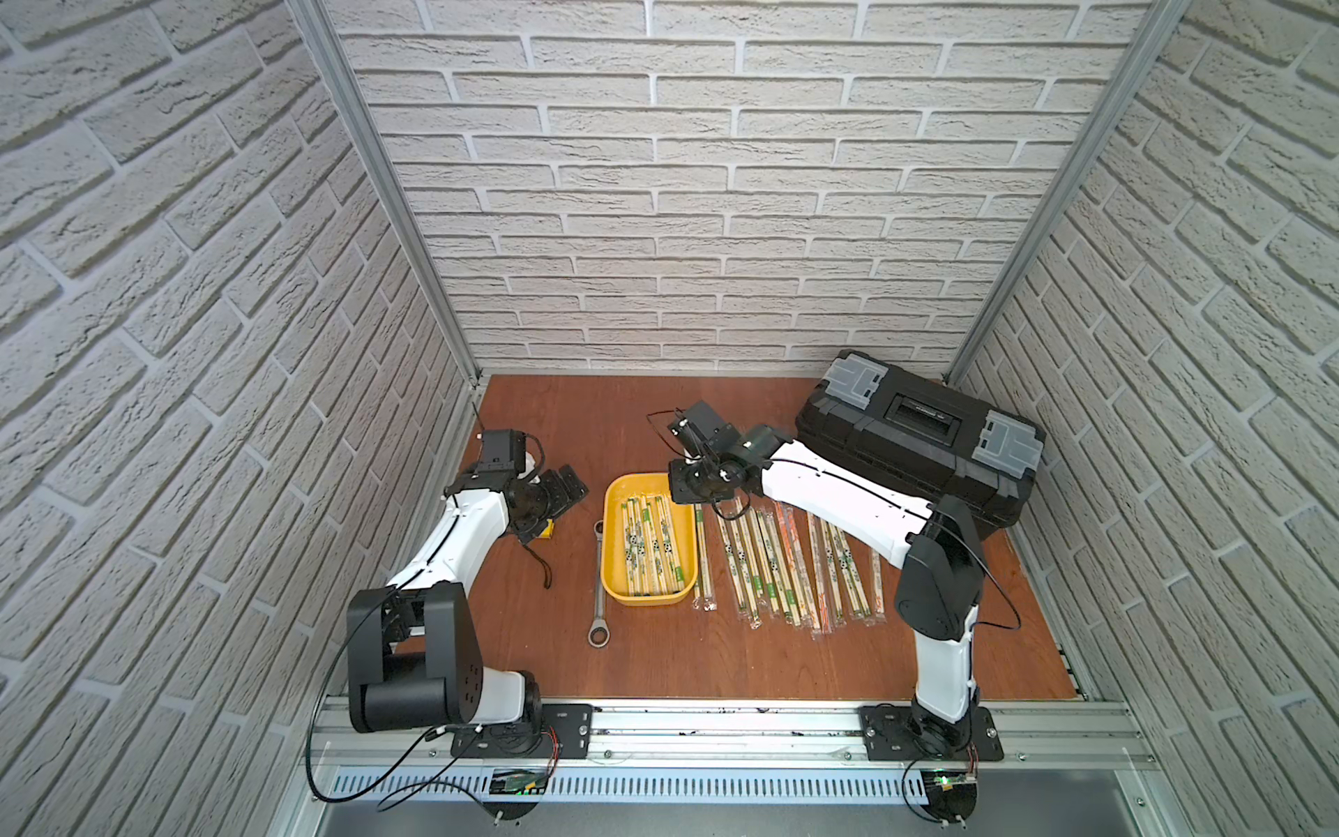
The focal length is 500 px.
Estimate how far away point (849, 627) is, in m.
0.857
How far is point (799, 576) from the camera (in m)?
0.911
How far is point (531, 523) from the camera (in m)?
0.773
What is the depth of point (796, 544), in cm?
95.3
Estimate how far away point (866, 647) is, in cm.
84.1
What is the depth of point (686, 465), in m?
0.771
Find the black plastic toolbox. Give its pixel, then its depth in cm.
(928, 435), 89.8 cm
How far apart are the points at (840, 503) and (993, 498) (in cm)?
46.7
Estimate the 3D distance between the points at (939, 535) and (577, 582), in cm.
61.4
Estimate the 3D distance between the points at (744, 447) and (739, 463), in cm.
2.1
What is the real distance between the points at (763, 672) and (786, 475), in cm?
41.9
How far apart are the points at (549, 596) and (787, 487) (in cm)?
53.1
